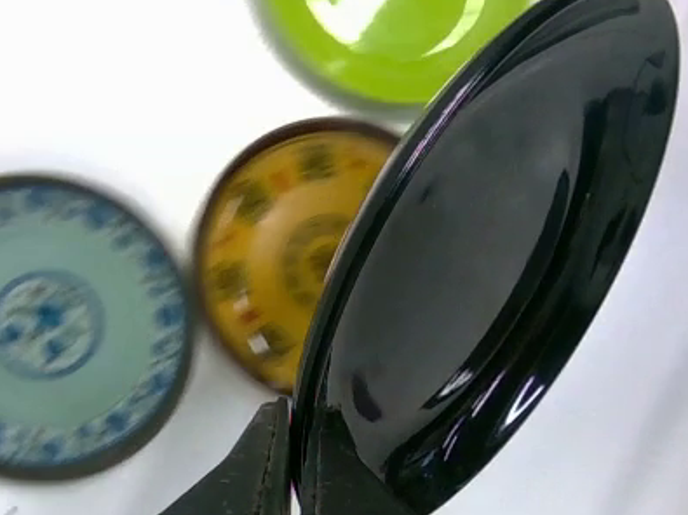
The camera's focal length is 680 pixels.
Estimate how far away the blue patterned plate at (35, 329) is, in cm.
33.4
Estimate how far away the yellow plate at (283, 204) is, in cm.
35.2
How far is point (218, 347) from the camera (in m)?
0.36
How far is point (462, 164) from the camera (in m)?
0.14
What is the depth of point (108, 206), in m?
0.34
